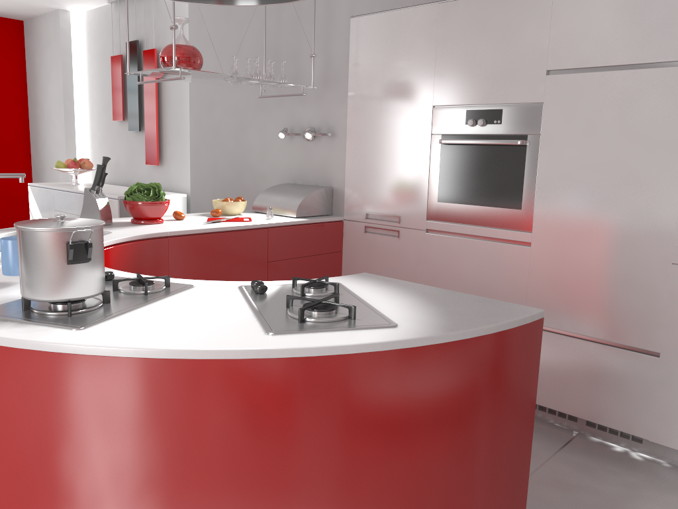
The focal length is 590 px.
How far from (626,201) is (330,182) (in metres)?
1.72

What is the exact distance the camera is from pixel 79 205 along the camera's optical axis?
4971mm

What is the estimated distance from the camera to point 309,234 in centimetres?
338

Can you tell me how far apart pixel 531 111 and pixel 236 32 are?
2.28 meters

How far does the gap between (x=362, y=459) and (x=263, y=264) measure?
2.00 m

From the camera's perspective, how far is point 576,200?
2.61m

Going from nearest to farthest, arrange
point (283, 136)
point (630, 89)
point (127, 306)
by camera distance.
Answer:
point (127, 306) < point (630, 89) < point (283, 136)

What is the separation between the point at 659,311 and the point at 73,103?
19.1 feet

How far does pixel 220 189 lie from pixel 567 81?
2.63 m

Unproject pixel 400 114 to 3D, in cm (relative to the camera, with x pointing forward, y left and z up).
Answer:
(321, -34, 76)

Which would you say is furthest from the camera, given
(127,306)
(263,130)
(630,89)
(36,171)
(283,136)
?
(36,171)

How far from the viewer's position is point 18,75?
6.58 meters

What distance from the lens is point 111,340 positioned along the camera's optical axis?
3.82 ft

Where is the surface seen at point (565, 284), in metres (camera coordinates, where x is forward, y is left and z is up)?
(2.68, -1.04, -0.14)

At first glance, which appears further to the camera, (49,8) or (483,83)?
(49,8)

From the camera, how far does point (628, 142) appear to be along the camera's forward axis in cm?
244

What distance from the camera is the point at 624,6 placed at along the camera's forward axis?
2402 mm

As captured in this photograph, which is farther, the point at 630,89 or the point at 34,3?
the point at 34,3

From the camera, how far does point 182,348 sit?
1.13 m

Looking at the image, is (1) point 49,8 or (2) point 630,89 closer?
(2) point 630,89

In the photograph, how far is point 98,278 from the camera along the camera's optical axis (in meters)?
1.35

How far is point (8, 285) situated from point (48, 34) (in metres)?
5.56

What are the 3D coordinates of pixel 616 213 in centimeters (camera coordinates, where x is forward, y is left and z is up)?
(250, -118, 17)
